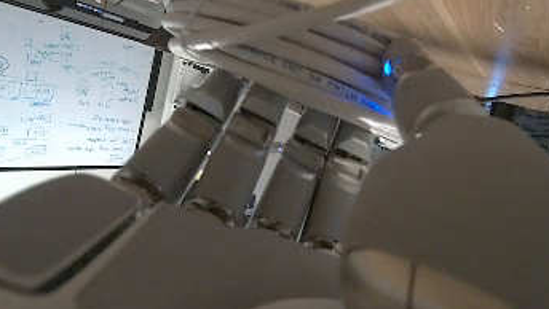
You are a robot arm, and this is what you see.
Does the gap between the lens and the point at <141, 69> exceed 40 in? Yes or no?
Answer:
yes
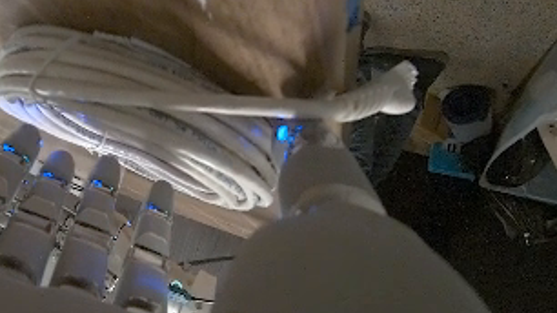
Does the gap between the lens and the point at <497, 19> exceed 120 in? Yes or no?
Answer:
no
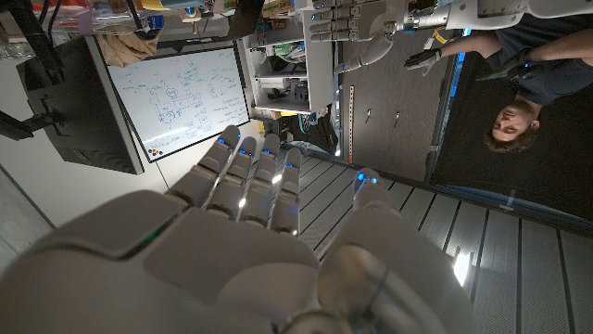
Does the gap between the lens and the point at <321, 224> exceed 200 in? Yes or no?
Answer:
no
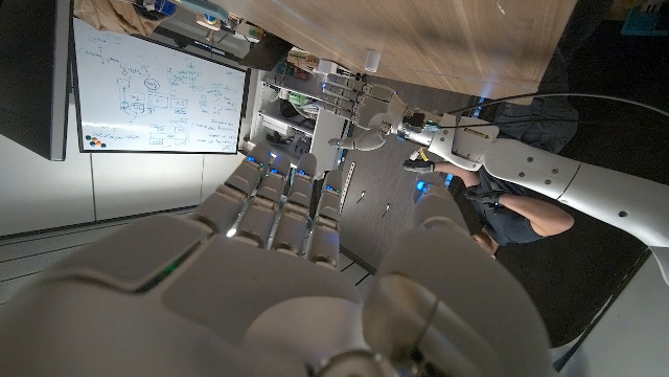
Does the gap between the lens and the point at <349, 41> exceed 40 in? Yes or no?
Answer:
no
